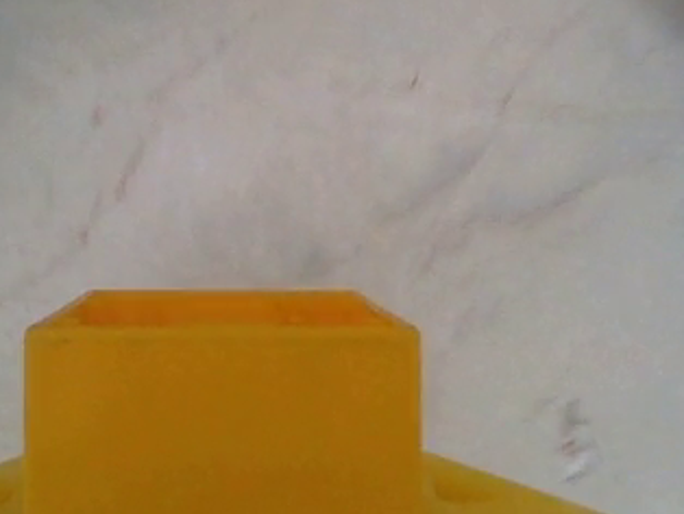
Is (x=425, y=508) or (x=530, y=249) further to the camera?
(x=530, y=249)

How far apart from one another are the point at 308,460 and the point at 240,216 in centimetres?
6.9

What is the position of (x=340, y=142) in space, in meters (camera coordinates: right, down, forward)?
(0.000, -0.018, 0.134)

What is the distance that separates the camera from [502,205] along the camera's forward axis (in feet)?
0.451

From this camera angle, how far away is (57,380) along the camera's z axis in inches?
2.55

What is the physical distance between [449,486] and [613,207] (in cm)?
7.0

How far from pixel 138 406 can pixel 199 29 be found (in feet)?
0.267

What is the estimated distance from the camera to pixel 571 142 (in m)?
0.139

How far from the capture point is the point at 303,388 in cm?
6.8

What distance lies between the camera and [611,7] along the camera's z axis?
14.0cm

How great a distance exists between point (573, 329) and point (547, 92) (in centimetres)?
3.7

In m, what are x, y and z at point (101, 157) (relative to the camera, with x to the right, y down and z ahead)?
(-0.037, -0.015, 0.129)

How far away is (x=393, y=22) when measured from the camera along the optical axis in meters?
0.136

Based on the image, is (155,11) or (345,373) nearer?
(345,373)

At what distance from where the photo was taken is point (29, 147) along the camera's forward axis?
0.419 ft

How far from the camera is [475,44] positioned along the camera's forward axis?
137mm

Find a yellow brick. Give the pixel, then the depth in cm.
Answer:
(221,460), 6.7 cm
